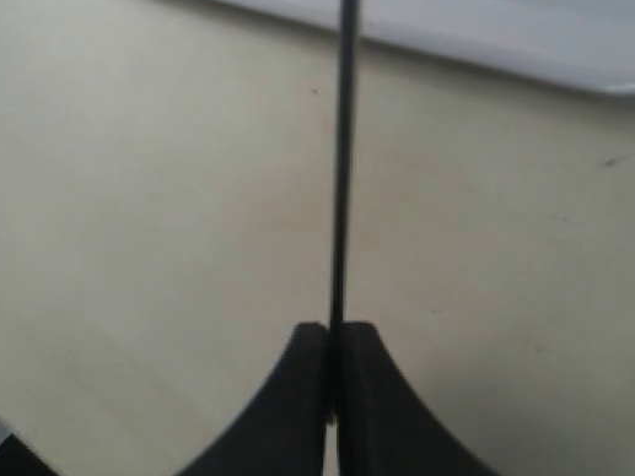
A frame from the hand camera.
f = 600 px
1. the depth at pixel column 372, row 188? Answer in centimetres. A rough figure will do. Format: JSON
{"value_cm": 16}
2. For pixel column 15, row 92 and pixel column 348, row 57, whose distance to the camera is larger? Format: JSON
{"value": "pixel column 15, row 92"}
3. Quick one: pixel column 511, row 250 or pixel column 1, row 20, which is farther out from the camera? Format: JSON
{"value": "pixel column 1, row 20"}
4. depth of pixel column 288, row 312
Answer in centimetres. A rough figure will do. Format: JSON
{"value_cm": 16}
